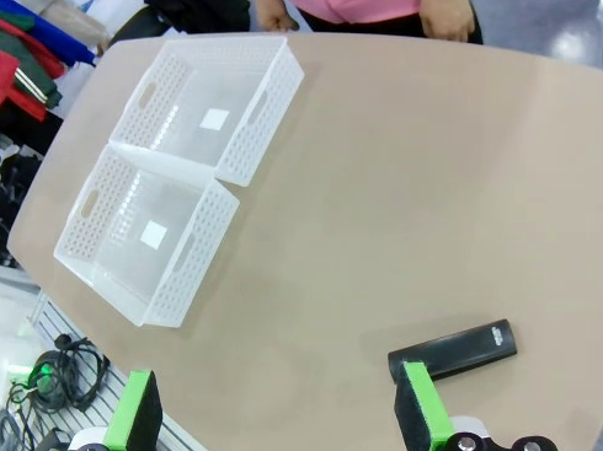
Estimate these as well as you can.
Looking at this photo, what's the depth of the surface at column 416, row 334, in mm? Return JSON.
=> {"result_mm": 426}
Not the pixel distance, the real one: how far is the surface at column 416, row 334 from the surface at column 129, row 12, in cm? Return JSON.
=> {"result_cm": 403.4}
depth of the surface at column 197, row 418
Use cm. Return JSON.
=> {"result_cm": 51.0}
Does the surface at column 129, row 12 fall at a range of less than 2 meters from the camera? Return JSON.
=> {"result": false}
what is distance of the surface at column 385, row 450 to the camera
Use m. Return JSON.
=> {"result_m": 0.395}
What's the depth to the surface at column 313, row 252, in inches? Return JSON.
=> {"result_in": 20.4}
